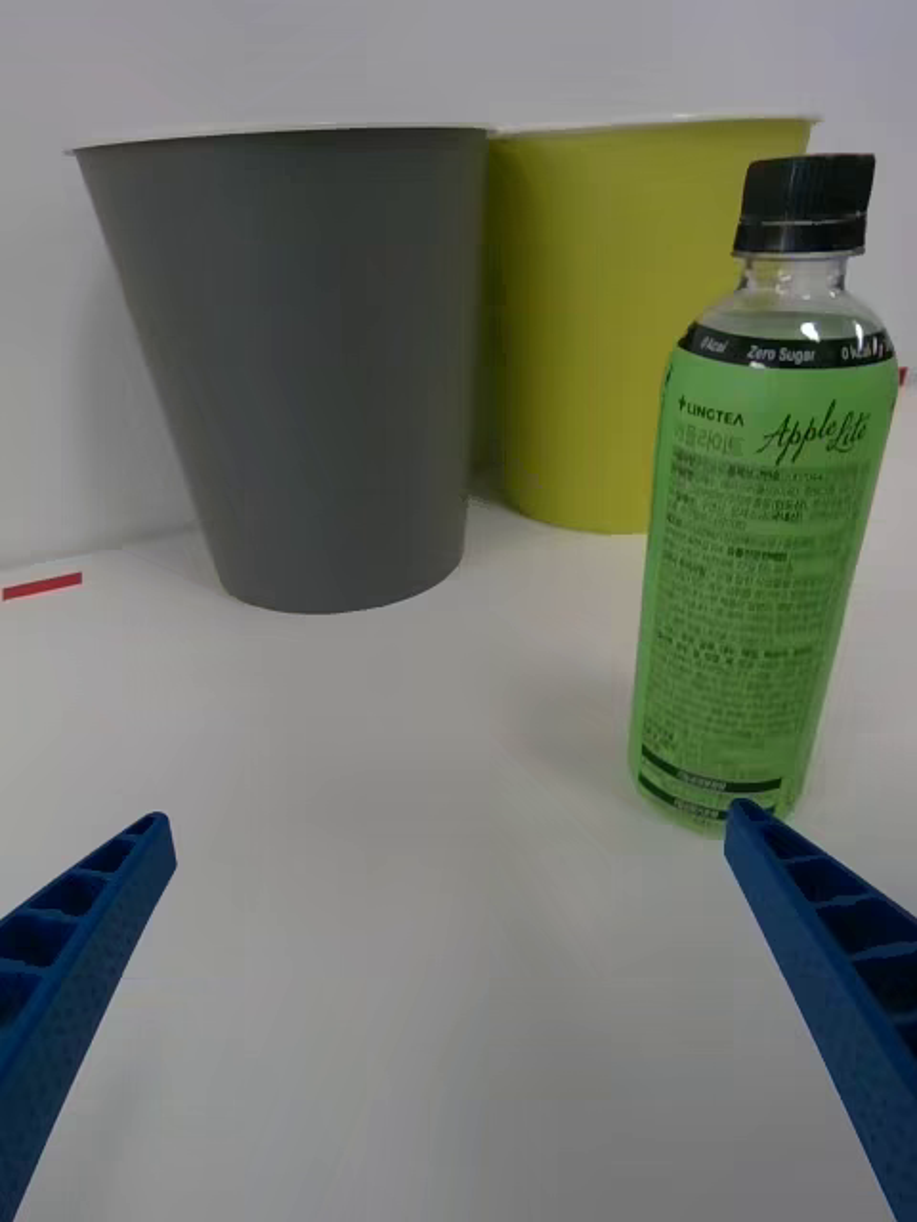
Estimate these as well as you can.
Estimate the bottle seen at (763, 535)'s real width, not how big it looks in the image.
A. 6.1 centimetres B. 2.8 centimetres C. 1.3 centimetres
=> A.
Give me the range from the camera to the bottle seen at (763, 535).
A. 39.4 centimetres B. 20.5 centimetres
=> B.
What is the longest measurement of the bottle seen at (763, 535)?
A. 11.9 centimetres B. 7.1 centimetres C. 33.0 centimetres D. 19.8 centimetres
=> D.
